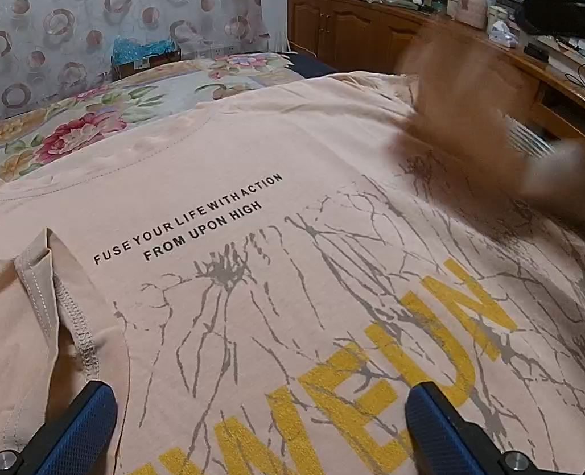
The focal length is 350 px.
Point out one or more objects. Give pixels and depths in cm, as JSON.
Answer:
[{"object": "wooden dresser", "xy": [383, 33], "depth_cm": 137.0}, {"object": "peach T-shirt", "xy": [269, 278], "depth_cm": 14.4}]

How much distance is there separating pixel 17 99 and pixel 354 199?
75.80 inches

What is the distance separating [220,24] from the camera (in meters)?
1.660

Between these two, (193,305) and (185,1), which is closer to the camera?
(193,305)

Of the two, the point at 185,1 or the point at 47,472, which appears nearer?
the point at 47,472

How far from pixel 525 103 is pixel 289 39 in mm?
1477

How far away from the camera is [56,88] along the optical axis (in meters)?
1.393

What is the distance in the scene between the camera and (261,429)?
10.1cm

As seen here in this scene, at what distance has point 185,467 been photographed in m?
0.090

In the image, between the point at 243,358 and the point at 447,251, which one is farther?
the point at 447,251

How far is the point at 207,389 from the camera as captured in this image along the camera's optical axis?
0.109 metres

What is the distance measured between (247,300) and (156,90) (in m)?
1.049

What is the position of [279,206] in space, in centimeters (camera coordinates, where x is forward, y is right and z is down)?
(17.5, -0.7, -1.6)

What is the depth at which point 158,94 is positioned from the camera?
0.951 m

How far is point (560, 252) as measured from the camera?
17.0 centimetres

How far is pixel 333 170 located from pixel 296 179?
0.024 meters

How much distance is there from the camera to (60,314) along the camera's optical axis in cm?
11.1

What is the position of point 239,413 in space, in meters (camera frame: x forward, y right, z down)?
(0.105, -0.017, 0.058)
